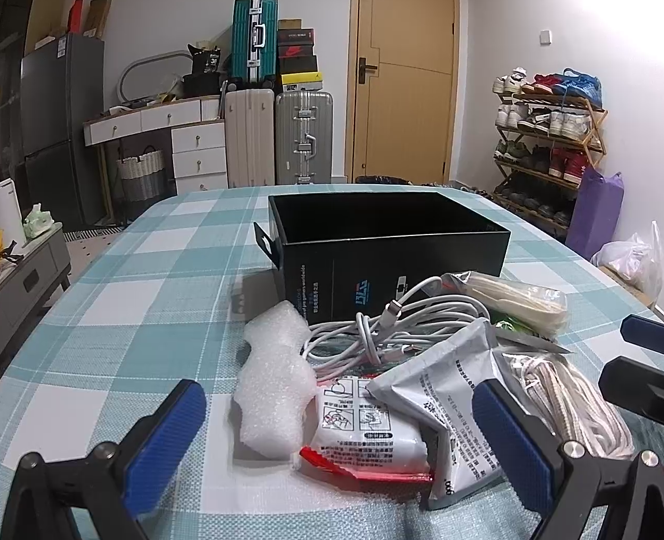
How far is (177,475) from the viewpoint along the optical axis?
0.12 m

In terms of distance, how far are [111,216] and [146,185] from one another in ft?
1.41

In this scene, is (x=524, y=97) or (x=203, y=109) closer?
(x=524, y=97)

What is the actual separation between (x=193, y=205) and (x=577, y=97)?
5.180 feet

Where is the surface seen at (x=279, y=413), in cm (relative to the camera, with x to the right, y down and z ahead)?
(-2.4, 6.4, 13.1)

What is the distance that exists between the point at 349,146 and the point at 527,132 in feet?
4.50

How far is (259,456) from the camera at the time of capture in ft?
0.44

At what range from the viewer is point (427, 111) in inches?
90.40

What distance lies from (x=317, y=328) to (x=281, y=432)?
0.276ft

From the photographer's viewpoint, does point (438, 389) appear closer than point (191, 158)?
Yes

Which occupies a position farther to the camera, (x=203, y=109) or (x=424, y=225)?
(x=203, y=109)

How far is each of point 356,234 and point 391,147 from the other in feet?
7.73

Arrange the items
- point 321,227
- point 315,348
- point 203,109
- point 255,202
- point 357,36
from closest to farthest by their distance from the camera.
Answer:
1. point 315,348
2. point 321,227
3. point 255,202
4. point 203,109
5. point 357,36

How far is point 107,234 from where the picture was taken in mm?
1663

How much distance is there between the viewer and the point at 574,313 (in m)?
0.25

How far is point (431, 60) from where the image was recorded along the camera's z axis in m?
2.08

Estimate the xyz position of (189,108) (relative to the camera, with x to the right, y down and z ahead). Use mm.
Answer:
(-850, -975, 1598)

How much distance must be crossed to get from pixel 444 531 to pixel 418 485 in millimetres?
28

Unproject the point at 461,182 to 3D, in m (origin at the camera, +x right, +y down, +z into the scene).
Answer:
(1.089, -0.753, 2.485)

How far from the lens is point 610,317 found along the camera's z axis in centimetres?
24.3

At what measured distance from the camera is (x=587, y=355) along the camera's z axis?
19.7cm

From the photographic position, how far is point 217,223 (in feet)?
1.42

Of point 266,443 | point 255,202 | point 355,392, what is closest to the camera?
point 266,443
